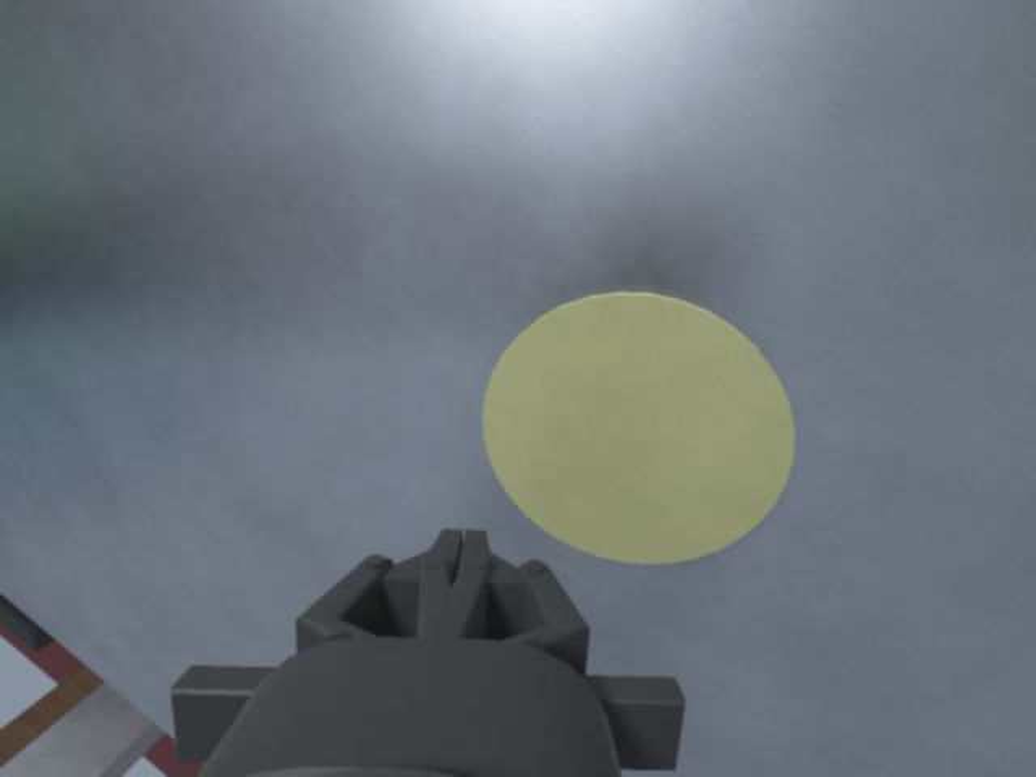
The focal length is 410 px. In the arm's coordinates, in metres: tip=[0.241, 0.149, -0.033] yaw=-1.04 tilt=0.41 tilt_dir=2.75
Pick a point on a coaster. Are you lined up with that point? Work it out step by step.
Coaster: at (638, 428)
Going straight down, the gripper lands at: (506, 489)
Error right in the image ≈ 0.045 m
Error up in the image ≈ 0.041 m
Image right, in the arm's axes = (cos(yaw), sin(yaw)) = (cos(-1.04), sin(-1.04)) = (0.506, -0.862)
Image up, in the arm's axes = (-sin(yaw), cos(yaw)) = (0.862, 0.506)
Move = error right × image right + error up × image up = 0.045 × (0.506, -0.862) + 0.041 × (0.862, 0.506) = (0.058, -0.018) m
New position = tip + move = (0.241, 0.149) + (0.058, -0.018) = (0.299, 0.131) m
Length of the move = √(0.058² + (-0.018)²) = 0.061 m
Lined up (within 0.02 m)? 0.061 ≥ 0.02, so no
